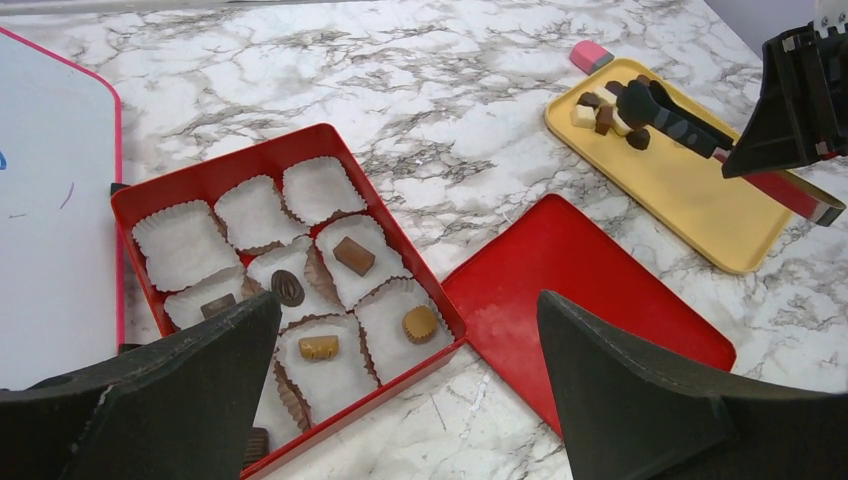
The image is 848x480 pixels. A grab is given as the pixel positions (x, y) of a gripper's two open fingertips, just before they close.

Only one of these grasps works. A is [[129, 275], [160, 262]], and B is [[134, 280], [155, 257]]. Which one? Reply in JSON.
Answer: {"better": "A", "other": "off_balance"}

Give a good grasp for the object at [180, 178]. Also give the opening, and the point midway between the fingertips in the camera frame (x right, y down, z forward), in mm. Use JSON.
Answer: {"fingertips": [[286, 262], [335, 243]], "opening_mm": 47, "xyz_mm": [-108, 7, 401]}

